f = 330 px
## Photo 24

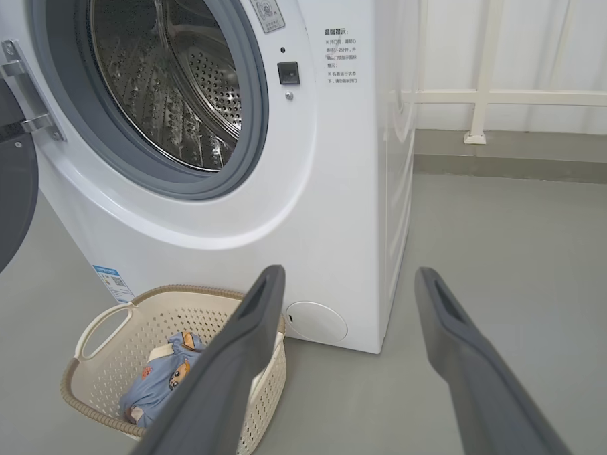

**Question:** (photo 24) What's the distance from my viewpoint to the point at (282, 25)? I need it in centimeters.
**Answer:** 30.8

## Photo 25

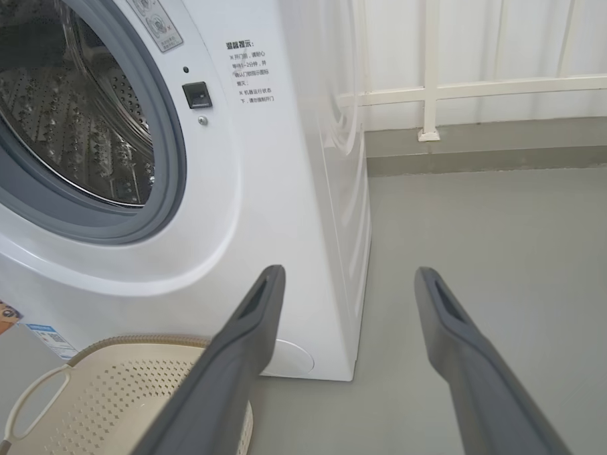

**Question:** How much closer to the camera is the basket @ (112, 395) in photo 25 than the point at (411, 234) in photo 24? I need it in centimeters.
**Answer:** 26.9

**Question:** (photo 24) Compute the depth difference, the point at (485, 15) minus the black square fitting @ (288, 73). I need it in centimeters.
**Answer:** 53.2

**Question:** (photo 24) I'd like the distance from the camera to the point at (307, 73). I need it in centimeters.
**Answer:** 32.4

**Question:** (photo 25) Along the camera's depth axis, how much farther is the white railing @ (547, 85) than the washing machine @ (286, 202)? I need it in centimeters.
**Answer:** 55.1

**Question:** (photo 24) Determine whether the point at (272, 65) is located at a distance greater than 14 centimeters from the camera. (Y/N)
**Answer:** Y

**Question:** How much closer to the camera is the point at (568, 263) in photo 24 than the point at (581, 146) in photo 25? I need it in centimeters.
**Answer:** 20.3

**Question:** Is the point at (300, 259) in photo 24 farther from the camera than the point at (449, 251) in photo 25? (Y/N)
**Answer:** N

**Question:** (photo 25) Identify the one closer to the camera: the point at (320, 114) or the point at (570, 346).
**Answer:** point at (320, 114)

